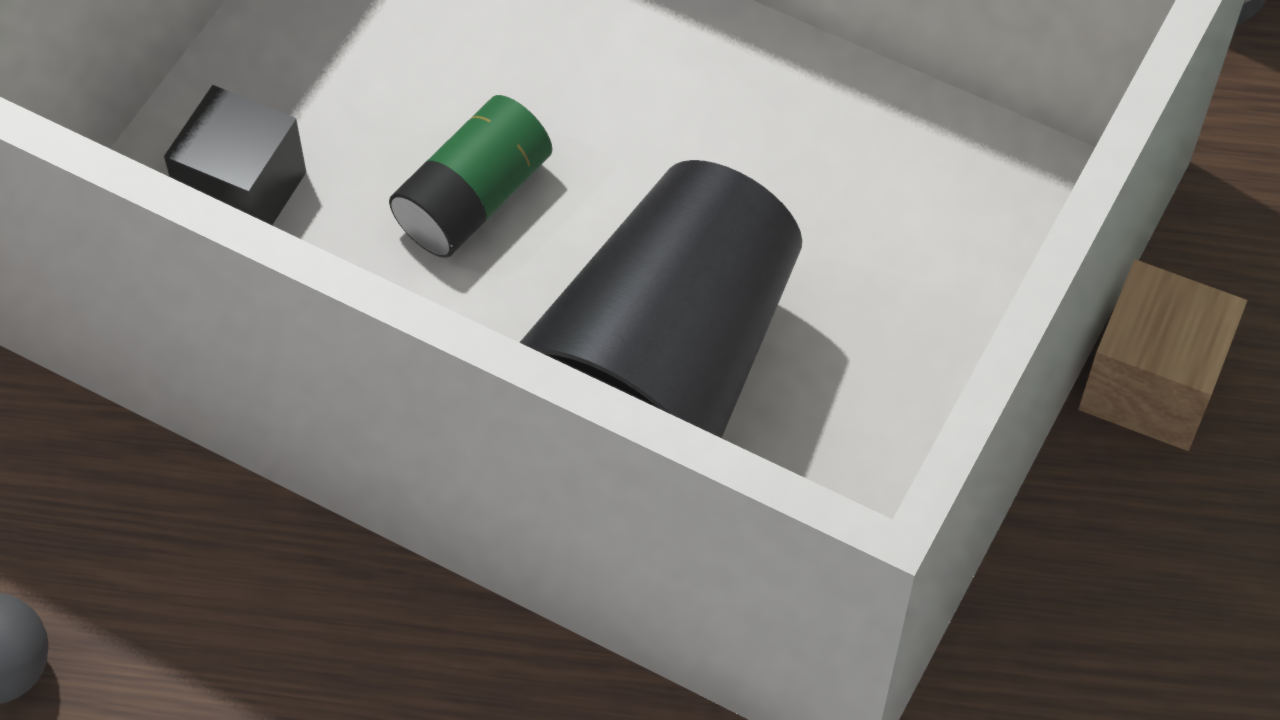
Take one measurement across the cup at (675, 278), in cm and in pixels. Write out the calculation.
Physical span ≈ 6.7 cm
Opposite edges: (604, 245), (769, 323)
Apparent span = √((769 - 604)² + (323 - 245)²) = 183 px
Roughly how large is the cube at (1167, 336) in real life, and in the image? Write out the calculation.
Physical span ≈ 6.1 cm
Opposite edges: (1132, 429), (1189, 279)
Apparent span = √((1189 - 1132)² + (429 - 279)²) = 160 px
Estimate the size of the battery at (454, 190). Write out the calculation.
Physical span ≈ 6.8 cm
Opposite edges: (409, 236), (532, 114)
Apparent span = √((532 - 409)² + (236 - 114)²) = 173 px
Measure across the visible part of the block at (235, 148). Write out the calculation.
Physical span ≈ 5.1 cm
Opposite edges: (185, 125), (300, 179)
Apparent span = √((300 - 185)² + (179 - 125)²) = 127 px
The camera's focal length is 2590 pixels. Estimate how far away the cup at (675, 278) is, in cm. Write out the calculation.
Distance = focal length × physical span / apparent span = 2590 × 6.7 / 183 = 94.8 cm
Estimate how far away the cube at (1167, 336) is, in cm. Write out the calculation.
Distance = focal length × physical span / apparent span = 2590 × 6.1 / 160 = 98.7 cm
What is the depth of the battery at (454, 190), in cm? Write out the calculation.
Distance = focal length × physical span / apparent span = 2590 × 6.8 / 173 = 101.8 cm
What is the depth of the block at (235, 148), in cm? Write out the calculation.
Distance = focal length × physical span / apparent span = 2590 × 5.1 / 127 = 104.0 cm
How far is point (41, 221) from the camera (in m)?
0.887
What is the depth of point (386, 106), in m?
1.059
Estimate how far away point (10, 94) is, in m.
0.957
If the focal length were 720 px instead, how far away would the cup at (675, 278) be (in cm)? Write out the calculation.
Distance = focal length × physical span / apparent span = 720 × 6.7 / 183 = 26.4 cm
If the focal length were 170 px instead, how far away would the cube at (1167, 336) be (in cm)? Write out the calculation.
Distance = focal length × physical span / apparent span = 170 × 6.1 / 160 = 6.5 cm
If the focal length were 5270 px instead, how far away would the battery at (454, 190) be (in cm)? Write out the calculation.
Distance = focal length × physical span / apparent span = 5270 × 6.8 / 173 = 207.1 cm
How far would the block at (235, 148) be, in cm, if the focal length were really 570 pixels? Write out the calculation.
Distance = focal length × physical span / apparent span = 570 × 5.1 / 127 = 22.9 cm
